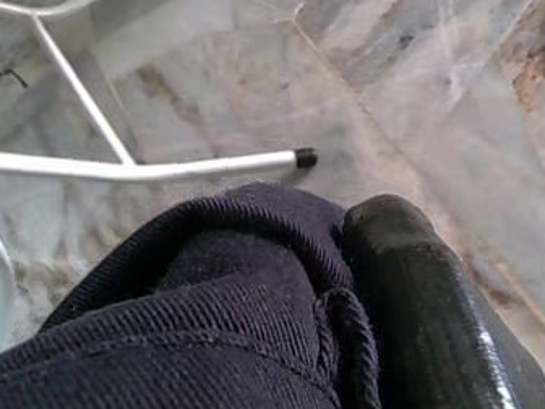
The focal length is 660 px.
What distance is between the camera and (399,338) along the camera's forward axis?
0.066 meters

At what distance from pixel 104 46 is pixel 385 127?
1.876 feet

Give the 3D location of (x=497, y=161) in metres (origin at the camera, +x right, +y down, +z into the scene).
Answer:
(0.288, -0.056, 0.836)

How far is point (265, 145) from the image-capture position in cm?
98.2

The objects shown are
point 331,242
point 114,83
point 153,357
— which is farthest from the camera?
point 114,83

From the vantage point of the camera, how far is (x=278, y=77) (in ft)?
3.338

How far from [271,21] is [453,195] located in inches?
16.88

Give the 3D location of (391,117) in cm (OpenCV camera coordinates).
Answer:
(16.7, -12.2, 91.6)

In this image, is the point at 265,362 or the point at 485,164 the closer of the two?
the point at 265,362

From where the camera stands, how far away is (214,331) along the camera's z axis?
0.200ft

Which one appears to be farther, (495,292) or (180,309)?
(495,292)

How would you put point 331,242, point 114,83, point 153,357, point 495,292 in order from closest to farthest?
point 153,357 < point 331,242 < point 495,292 < point 114,83

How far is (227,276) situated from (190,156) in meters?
0.972

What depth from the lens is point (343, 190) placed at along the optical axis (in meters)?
0.906

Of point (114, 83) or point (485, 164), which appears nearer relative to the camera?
point (485, 164)

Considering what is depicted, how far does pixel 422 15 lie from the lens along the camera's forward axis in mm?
954

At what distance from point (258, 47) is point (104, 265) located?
0.996 metres

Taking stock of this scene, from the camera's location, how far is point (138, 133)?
1.087 metres

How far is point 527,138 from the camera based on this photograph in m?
0.831

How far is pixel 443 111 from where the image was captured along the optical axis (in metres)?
0.889

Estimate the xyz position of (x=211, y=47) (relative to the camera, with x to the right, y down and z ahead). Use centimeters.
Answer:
(-10.1, -26.2, 109.2)
